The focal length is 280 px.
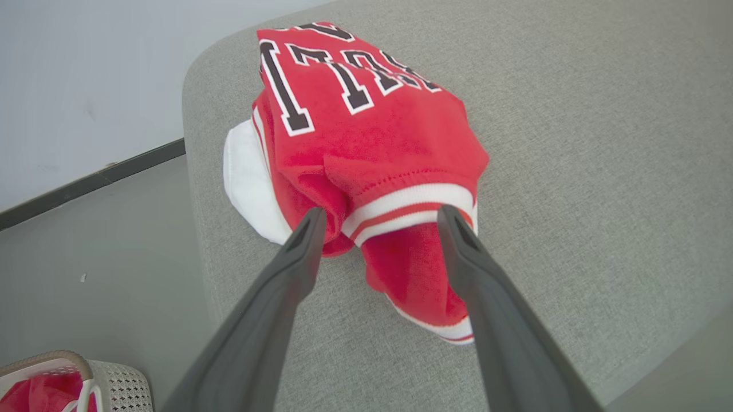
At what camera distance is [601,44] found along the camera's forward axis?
0.916ft

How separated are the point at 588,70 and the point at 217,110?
353 mm

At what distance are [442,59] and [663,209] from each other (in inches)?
8.68

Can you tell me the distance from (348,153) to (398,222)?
4.0 centimetres

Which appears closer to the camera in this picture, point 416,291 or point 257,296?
point 257,296

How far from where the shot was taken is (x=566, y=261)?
0.635 ft

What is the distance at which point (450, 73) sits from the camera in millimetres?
268

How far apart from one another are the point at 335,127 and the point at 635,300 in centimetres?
22.6

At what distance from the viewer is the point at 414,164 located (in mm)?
128

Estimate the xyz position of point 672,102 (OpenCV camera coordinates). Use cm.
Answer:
(27.8, -9.2, 24.4)

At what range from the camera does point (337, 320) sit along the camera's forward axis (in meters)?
0.18

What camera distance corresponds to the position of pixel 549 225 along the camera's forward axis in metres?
0.20

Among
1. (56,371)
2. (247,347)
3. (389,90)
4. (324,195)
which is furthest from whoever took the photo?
(56,371)

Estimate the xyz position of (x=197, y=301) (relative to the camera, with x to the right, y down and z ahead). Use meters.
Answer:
(-0.288, 0.168, 0.482)

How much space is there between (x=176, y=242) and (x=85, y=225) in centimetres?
21.6

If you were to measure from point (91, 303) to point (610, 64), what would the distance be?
82.9 cm

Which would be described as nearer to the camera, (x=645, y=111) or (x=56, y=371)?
(x=645, y=111)

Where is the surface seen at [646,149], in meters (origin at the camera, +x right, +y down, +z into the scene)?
(0.231, -0.045, 0.225)

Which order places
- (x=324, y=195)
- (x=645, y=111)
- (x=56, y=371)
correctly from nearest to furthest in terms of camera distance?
1. (x=324, y=195)
2. (x=645, y=111)
3. (x=56, y=371)

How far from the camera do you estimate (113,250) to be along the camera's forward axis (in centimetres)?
52.7

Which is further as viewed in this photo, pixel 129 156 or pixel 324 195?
pixel 129 156

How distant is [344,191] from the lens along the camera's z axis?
12.9 centimetres

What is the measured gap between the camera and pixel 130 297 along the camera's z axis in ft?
1.61
